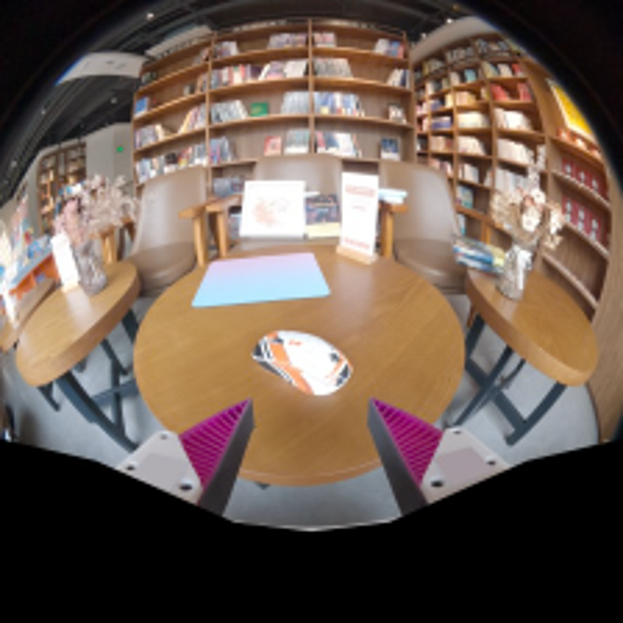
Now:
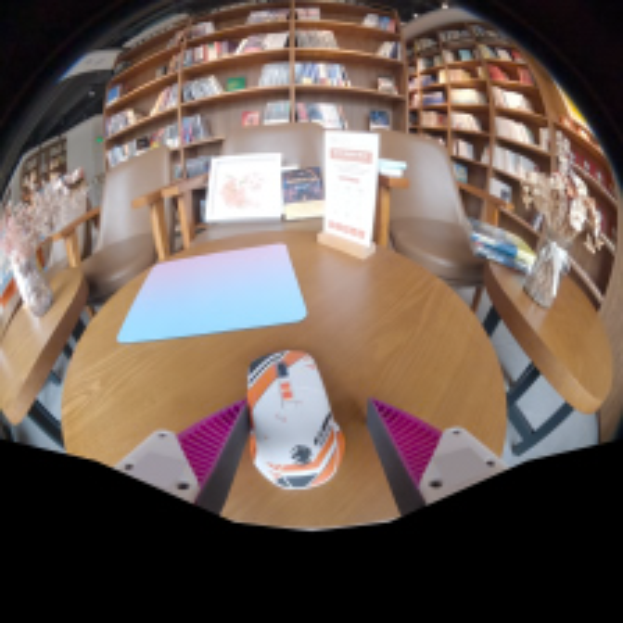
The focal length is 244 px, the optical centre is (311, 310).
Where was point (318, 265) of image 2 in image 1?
[336, 267]
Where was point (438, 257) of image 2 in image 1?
[432, 269]
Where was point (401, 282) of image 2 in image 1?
[393, 278]
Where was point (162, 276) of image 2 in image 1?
[221, 269]
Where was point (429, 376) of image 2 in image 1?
[407, 327]
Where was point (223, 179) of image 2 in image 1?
[255, 201]
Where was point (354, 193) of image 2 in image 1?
[362, 217]
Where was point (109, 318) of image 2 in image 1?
[179, 293]
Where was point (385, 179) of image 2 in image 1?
[388, 205]
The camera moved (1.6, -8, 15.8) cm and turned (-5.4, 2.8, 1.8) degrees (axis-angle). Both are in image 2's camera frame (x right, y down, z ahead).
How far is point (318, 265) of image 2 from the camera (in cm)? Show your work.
Same point in image 1: (336, 267)
Lens distortion: small
Corrected for the turn = (336, 267) rotated by (5.4, -2.8, -1.8) degrees = (323, 242)
Disparity in y = 242 - 265 = -23 px
Pixels from centre = 242 - 310 = -68 px
Depth = (focal length * move down - pixels from centre * move ahead) / disparity = (244 * (-8) - (-68) * 15.8) / (-23) = (-1952 - (-1074.4)) / (-23) = -877.6 / (-23) = 38.2 cm
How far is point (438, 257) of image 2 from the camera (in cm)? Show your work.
Same point in image 1: (432, 269)
Lens distortion: too large to triangulate
Estimated depth: about 63.2 cm
